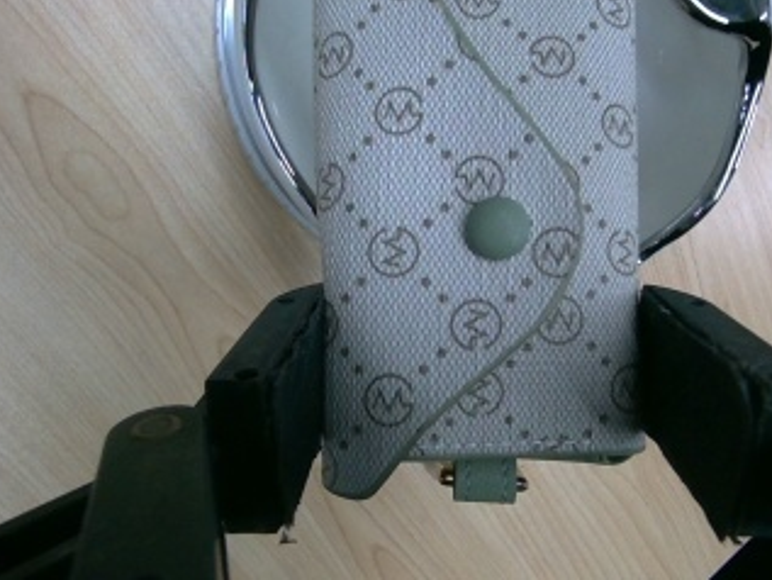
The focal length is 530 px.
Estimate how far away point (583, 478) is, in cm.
27.4
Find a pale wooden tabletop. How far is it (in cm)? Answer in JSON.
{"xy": [79, 179], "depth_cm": 17.0}
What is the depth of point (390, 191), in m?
0.080
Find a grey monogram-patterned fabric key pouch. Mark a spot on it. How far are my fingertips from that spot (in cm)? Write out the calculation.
Where the fingertips would meet: pixel (479, 318), depth ~ 11.2 cm
Grey monogram-patterned fabric key pouch: pixel (476, 240), depth ~ 8.0 cm
Ahead = object depth - fingertip depth = 8.0 - 11.2 = -3.2 cm
Right of the fingertips ~ -0.3 cm
Down from the fingertips ~ -1.4 cm
Total distance = sqrt(ahead**2 + right**2 + down**2) = sqrt((-3.2)**2 + (-0.3)**2 + (-1.4)**2) = 3.5 cm
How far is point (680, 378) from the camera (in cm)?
7.8
